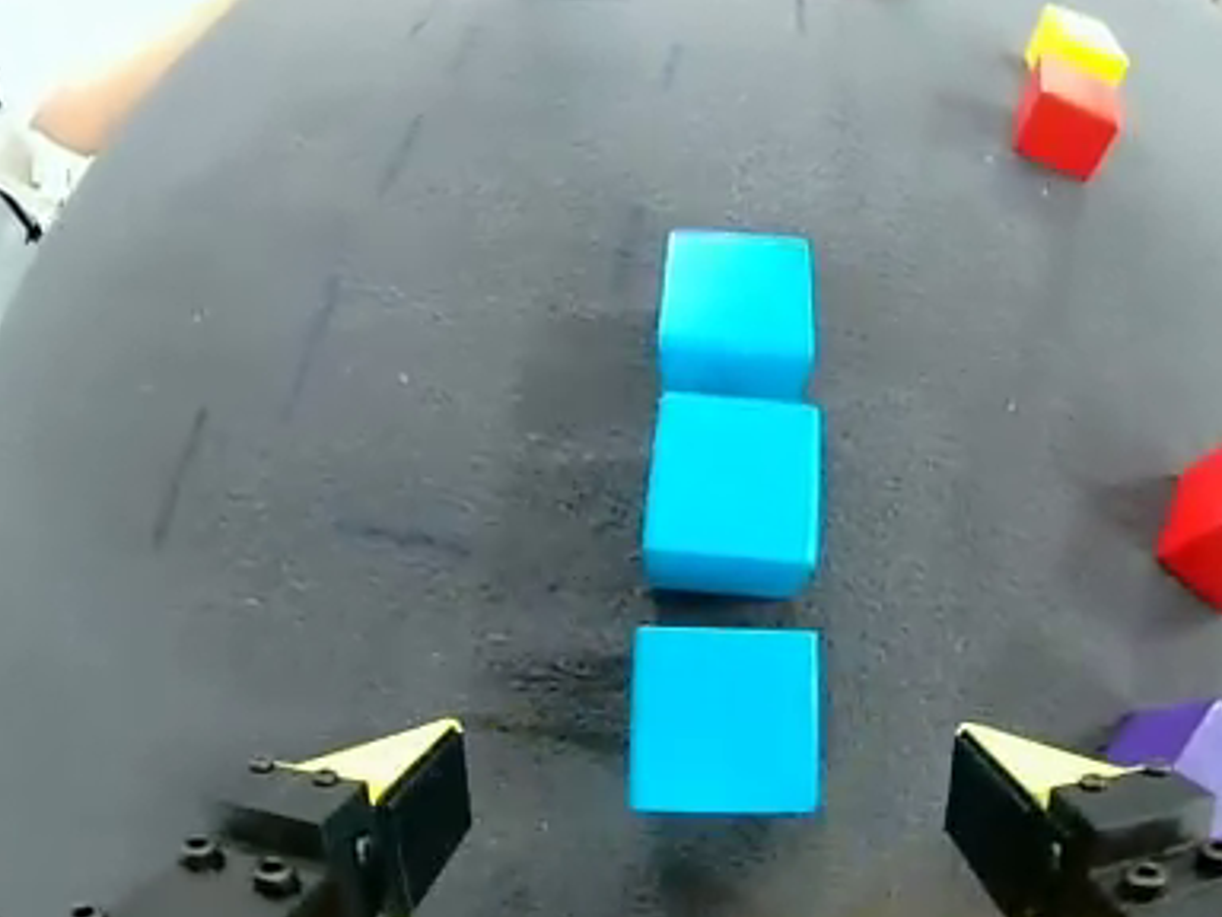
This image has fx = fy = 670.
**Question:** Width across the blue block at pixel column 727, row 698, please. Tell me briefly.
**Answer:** 3.0 cm wide.

